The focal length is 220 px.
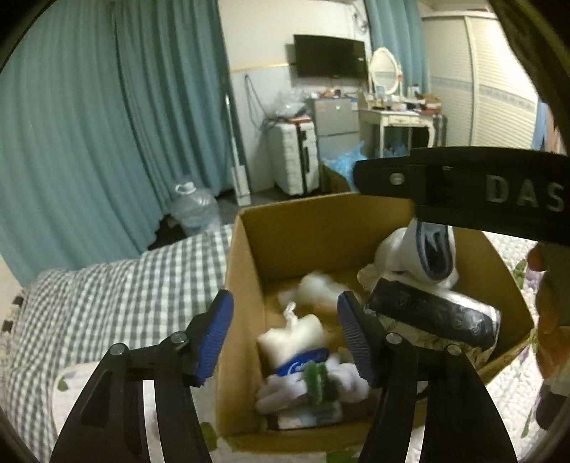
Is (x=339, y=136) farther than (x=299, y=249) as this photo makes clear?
Yes

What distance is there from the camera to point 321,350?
0.562ft

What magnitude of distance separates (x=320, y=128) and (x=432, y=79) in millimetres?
1815

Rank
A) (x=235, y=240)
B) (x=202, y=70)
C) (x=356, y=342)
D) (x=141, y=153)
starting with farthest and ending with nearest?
(x=141, y=153) → (x=202, y=70) → (x=235, y=240) → (x=356, y=342)

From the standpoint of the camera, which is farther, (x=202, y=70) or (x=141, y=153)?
(x=141, y=153)

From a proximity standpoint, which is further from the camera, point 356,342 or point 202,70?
point 202,70

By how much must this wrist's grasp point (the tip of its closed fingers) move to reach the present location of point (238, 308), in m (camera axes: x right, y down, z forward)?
(-0.032, 0.014, 0.017)

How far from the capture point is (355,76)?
1547mm

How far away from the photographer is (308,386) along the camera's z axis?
0.13 meters

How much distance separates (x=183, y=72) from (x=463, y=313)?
2048 mm

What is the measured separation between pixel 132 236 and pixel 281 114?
1.36 m

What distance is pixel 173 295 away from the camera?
0.842 feet

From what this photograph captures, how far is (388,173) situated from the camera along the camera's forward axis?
0.287 feet

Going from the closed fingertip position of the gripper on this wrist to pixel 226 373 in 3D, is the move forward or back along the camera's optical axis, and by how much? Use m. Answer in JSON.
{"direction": "back", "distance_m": 0.029}

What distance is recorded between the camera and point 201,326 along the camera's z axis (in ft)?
0.27

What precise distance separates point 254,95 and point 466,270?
1907 mm

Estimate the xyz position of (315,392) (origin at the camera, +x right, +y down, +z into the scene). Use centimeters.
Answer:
(2.2, 10.7, 12.5)

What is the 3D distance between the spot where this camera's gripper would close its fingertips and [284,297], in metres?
0.12

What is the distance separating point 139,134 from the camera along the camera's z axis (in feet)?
4.51

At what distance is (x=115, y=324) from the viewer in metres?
0.21

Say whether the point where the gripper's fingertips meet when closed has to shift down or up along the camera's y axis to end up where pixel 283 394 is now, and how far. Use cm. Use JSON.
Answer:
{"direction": "down", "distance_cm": 7.0}

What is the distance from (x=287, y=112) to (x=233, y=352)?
5.365 feet

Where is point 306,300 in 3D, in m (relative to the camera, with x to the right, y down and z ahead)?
(0.025, 0.065, 0.225)

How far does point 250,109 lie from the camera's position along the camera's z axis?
5.290ft

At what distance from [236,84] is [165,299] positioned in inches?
72.20

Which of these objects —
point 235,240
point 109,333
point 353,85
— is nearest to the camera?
point 235,240

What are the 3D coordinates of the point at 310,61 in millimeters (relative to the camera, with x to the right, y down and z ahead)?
(232, -1519, 1405)
